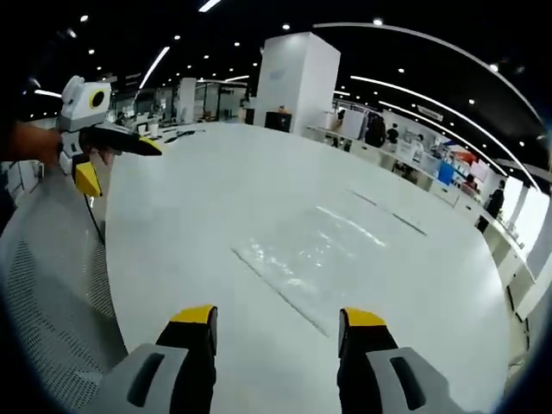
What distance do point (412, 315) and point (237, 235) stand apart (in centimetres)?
29.0

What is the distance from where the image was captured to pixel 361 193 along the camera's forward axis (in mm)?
500

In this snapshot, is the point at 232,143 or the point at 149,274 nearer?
the point at 149,274

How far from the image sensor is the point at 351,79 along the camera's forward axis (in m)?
3.862

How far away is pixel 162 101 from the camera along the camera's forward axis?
3.762 metres

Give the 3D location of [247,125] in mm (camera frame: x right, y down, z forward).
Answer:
(-264, -883, 1488)

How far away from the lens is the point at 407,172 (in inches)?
140.70

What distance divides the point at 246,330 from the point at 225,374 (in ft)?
0.172

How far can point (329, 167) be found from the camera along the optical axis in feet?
2.187

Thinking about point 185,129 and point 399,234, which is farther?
point 185,129

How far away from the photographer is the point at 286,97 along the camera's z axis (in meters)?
2.291

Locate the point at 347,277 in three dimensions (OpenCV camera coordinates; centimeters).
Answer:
(9.8, 7.7, 23.2)

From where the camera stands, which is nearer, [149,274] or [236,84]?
[149,274]

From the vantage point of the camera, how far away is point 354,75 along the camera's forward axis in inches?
135.66

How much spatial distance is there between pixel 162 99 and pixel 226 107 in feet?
7.279

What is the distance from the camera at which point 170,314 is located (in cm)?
15.0

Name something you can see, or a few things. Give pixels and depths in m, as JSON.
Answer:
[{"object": "thick white square pillar", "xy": [297, 82], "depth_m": 2.065}]

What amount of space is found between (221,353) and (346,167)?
769mm
